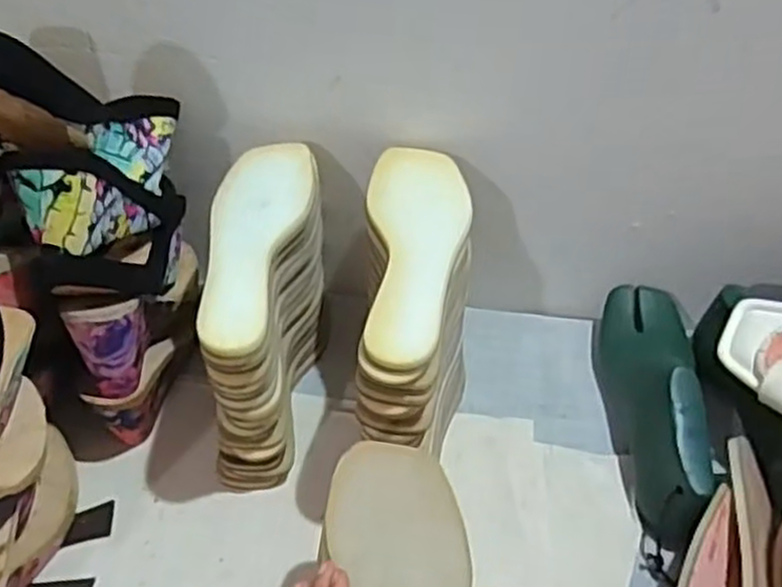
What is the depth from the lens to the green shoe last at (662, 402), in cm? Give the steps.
Opposite edges: (622, 285), (684, 549)
Real size across the line of sight: about 23.4 cm
Size in pixels = sqrt((684 - 622)^2 + (549 - 285)^2) = 271 px
Focal length: about 790 px
Distance = focal length * real size / size in pixels = 790 * 23.4 / 271 = 68.2 cm
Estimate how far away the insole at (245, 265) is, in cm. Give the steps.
Opposite edges: (272, 144), (247, 354)
Real size across the line of sight: about 17.2 cm
Size in pixels = sqrt((272 - 247)^2 + (354 - 144)^2) = 211 px
Distance = focal length * real size / size in pixels = 790 * 17.2 / 211 = 64.4 cm
